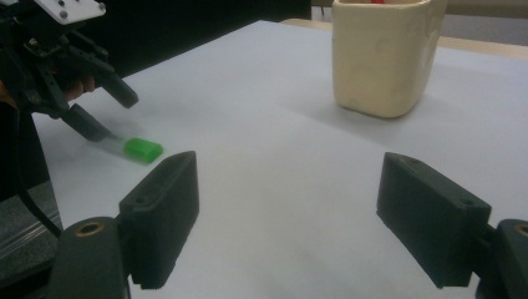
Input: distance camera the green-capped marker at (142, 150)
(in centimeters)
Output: 29.5 centimeters.
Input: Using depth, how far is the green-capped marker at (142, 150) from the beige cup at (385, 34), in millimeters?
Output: Around 264 millimeters, point to point.
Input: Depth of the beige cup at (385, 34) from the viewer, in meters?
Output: It's roughly 0.228 meters from the lens.
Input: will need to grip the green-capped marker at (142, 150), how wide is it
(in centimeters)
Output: Probably around 2.2 centimeters.
